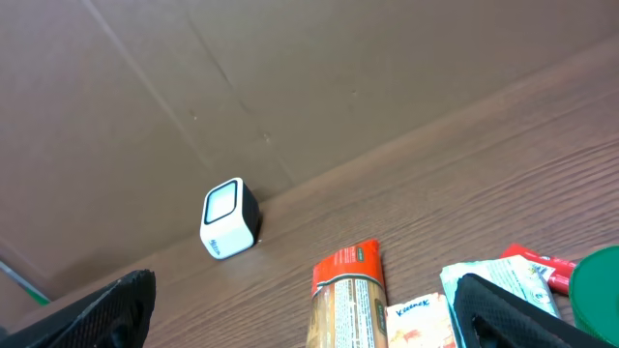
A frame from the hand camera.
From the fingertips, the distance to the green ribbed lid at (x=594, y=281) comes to 15 cm.
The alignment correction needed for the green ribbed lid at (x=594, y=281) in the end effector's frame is 14 cm to the right and 4 cm down.
